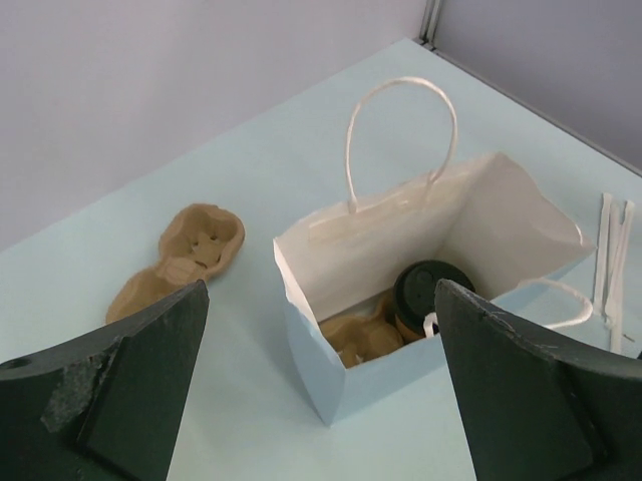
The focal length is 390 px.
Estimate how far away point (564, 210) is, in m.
0.641
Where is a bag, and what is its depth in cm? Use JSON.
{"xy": [477, 214], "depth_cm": 38.6}
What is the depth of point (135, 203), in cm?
62.3
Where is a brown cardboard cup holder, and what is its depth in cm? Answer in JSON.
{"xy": [204, 237], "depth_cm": 58.0}
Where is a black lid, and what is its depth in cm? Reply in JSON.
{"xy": [413, 293], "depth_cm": 41.5}
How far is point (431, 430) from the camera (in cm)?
46.0
